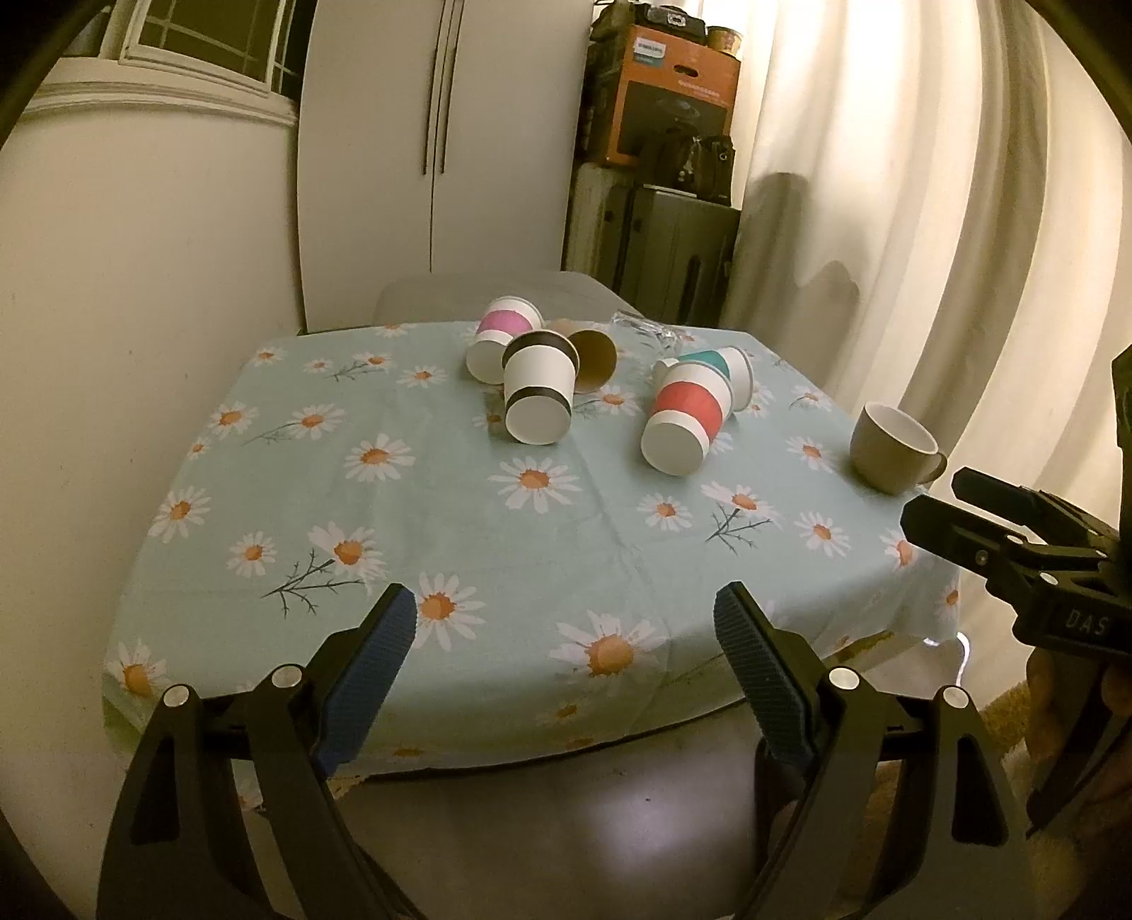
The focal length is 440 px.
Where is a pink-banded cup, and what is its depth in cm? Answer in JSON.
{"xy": [501, 338], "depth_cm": 41.1}
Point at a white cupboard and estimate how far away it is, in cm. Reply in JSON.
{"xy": [439, 156], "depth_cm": 115.2}
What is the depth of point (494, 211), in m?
1.338
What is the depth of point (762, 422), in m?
0.454
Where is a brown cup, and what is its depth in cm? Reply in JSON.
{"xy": [593, 359], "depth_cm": 43.5}
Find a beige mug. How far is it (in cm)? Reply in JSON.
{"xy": [890, 448], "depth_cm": 34.4}
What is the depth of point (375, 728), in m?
0.197
